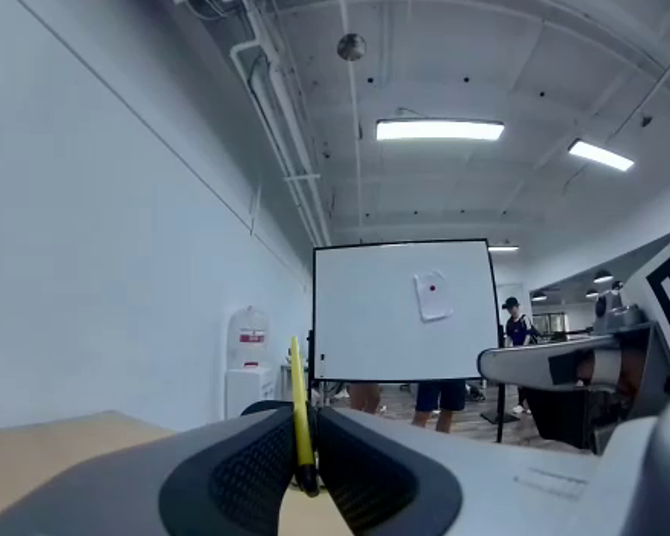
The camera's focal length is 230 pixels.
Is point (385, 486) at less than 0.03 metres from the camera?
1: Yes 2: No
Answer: 2
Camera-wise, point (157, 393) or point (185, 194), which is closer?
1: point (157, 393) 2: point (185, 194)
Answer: 1
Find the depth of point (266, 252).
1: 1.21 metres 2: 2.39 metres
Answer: 2
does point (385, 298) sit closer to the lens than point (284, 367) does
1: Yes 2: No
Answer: 1
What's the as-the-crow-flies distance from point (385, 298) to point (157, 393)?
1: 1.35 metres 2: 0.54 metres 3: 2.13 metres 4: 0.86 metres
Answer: 1
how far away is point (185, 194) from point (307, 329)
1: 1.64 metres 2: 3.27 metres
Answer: 2
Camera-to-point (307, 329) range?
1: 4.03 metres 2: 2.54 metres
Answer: 1
